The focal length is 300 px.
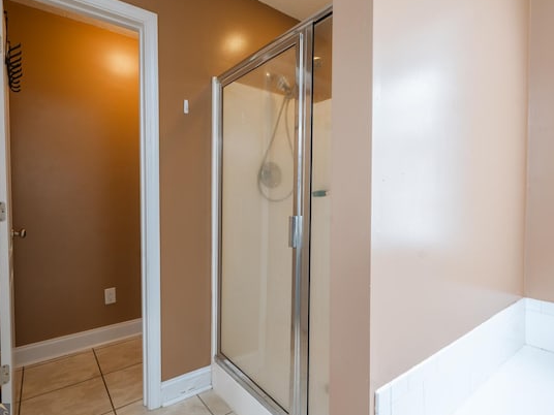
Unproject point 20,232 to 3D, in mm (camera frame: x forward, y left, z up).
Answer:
(1839, 1567, -154)

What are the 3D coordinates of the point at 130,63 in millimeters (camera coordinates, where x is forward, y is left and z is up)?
(2479, 1206, 1190)

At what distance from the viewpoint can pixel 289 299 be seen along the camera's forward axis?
1.40 m

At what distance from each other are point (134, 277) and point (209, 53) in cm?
188

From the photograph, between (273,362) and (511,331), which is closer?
(511,331)

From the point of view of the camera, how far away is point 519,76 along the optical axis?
42.7 inches

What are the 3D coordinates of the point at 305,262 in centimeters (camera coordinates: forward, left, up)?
(132, -12, -24)

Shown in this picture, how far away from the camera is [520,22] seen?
42.1 inches

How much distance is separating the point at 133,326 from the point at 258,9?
2641mm

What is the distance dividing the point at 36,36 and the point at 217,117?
1488mm

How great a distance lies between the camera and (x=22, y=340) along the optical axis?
2.11m

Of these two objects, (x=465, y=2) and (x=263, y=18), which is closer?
(x=465, y=2)

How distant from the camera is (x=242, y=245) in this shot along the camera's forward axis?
67.8 inches

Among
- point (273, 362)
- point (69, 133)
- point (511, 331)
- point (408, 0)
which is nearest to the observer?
point (408, 0)

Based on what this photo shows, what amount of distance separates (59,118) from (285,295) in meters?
2.10

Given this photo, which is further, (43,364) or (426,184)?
(43,364)

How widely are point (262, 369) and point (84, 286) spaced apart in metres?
1.63

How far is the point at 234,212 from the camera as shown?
1783 mm

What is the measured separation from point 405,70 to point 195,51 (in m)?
1.50

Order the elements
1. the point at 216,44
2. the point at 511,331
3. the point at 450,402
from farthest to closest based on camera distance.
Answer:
the point at 216,44 > the point at 511,331 > the point at 450,402

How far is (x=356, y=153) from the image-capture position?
0.60m

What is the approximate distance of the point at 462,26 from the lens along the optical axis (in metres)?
0.79

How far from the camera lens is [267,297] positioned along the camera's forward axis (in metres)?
1.57
